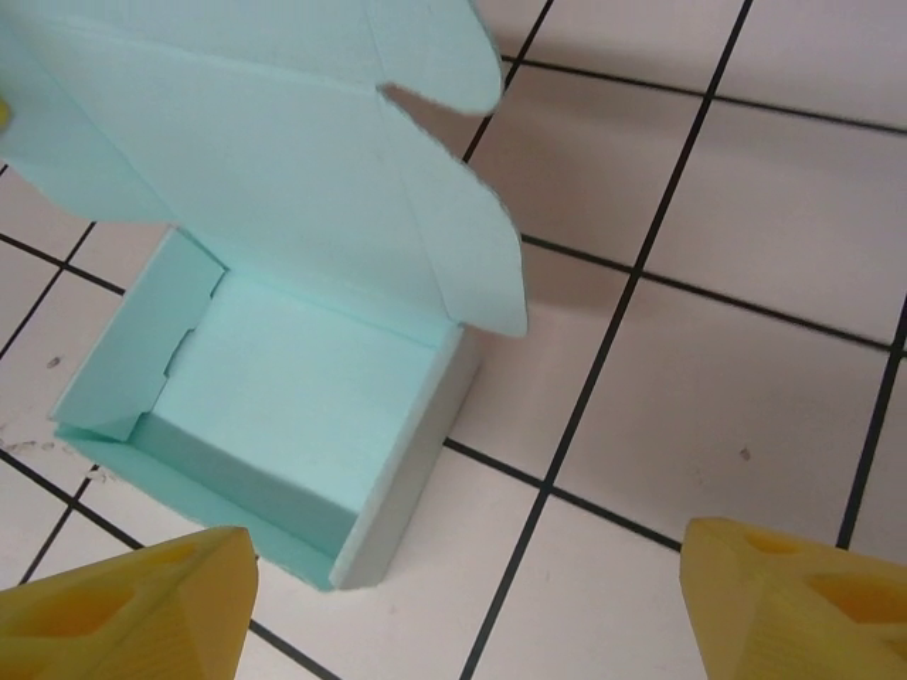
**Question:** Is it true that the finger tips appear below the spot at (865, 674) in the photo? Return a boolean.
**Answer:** false

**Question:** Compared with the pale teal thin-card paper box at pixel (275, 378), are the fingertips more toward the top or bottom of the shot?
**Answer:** bottom

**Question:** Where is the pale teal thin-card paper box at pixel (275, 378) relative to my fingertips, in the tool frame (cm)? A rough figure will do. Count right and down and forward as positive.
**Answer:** [-9, 6, 16]

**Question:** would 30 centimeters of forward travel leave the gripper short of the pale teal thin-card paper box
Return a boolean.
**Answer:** false

